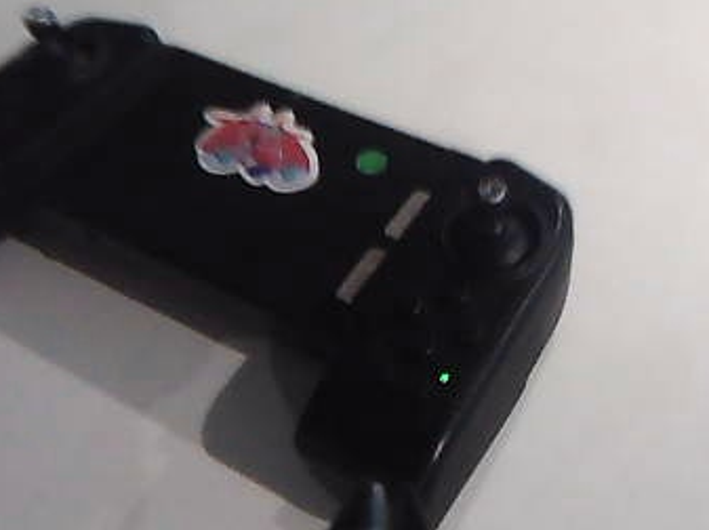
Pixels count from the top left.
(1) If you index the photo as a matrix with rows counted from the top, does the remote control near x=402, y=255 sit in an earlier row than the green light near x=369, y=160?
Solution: no
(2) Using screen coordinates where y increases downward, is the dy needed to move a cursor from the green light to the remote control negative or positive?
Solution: positive
